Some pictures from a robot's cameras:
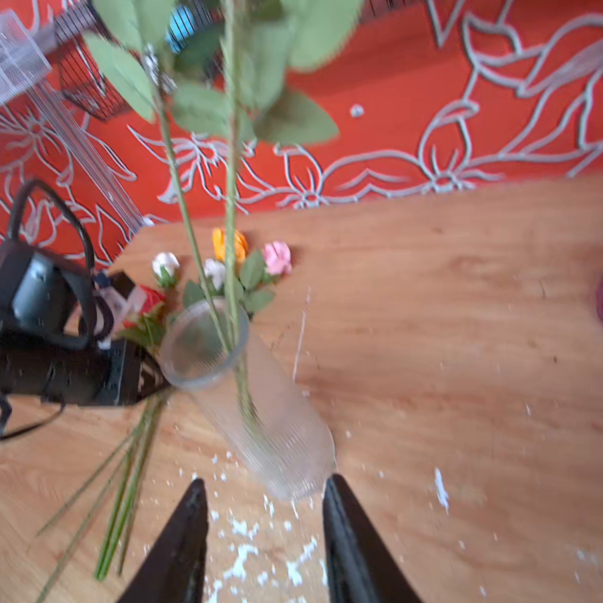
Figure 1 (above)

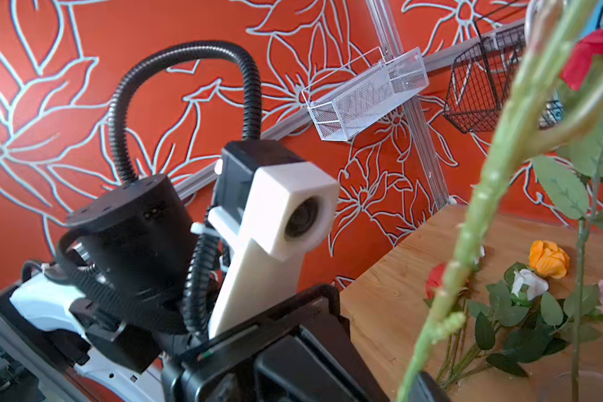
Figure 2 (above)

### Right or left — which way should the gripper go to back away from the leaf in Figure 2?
Left

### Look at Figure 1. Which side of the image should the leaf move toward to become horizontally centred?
Right

